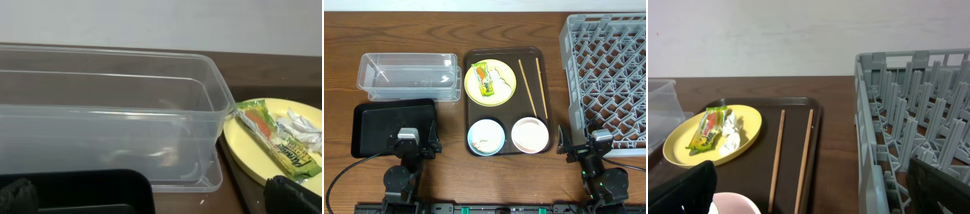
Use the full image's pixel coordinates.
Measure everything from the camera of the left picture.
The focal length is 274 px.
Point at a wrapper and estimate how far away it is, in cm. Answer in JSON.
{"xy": [277, 141], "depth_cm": 35.5}
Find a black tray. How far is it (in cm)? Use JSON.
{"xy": [105, 204], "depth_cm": 26.9}
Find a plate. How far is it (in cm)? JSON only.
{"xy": [254, 153], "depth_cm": 33.9}
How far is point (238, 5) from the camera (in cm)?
56.3
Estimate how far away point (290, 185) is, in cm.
8.2
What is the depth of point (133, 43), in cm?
60.3
